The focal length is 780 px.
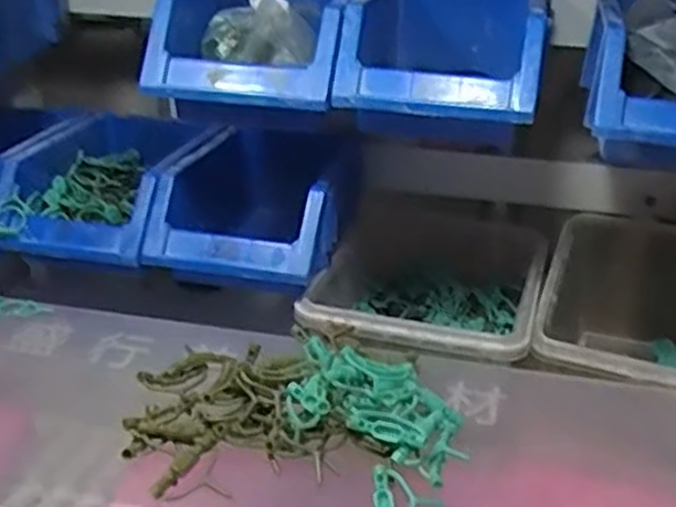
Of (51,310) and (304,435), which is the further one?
(51,310)

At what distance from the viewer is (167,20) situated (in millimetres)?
522

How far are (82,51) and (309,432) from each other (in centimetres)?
52.8

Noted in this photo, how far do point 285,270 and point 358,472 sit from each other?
16.5 centimetres

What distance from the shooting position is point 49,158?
64.9 cm

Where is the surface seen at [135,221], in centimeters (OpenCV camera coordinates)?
(-14.4, -2.3, 56.5)

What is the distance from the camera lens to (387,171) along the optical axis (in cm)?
65.4

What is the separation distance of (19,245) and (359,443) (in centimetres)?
31.1

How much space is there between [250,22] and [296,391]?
25.8 cm

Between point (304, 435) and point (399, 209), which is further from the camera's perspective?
point (399, 209)

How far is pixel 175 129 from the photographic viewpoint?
691 mm

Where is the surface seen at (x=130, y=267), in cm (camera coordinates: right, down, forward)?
(-14.9, 1.0, 57.2)

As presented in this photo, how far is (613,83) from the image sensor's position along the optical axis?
1.470 ft

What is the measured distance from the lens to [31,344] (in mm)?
528

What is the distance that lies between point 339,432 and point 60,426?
0.224 m

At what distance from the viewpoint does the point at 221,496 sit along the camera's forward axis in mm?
410

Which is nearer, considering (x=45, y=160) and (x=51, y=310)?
(x=51, y=310)

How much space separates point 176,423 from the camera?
0.443 metres

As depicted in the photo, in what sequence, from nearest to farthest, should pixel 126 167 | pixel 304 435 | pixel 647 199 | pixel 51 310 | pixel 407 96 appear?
pixel 304 435
pixel 407 96
pixel 51 310
pixel 647 199
pixel 126 167

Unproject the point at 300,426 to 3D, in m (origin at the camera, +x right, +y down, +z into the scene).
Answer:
(-0.020, 0.095, 0.430)

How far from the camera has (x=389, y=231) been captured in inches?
26.63

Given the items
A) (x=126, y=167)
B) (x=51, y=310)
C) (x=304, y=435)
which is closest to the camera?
(x=304, y=435)

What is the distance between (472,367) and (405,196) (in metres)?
0.213
